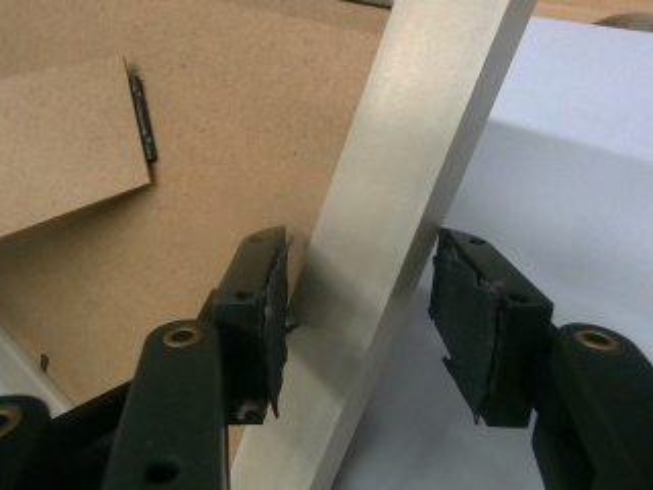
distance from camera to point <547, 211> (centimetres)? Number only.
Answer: 18.7
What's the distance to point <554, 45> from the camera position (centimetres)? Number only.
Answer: 23.2
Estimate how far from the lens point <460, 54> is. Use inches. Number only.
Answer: 3.1
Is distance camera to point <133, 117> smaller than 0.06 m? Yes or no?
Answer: No
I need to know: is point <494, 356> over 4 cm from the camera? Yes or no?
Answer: Yes
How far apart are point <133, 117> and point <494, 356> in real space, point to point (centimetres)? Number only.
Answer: 12.7
